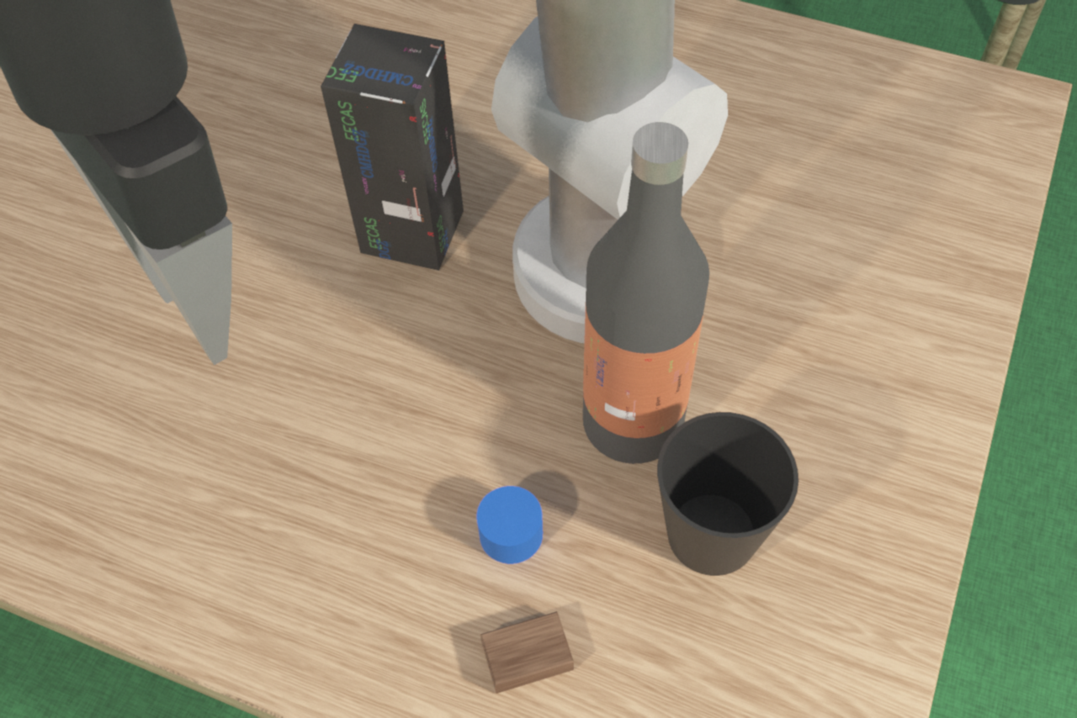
Does a 3 centimeters opening suffice to grasp the block at (527, 652) across its width? (yes/no) no
Do you know how wide the cylinder is? approx. 4.4 centimeters
Before I do anything, I need to know how wide the box at (395, 143) is. approx. 9.4 centimeters
How far from the camera would you say the box at (395, 143) is? approx. 84.6 centimeters
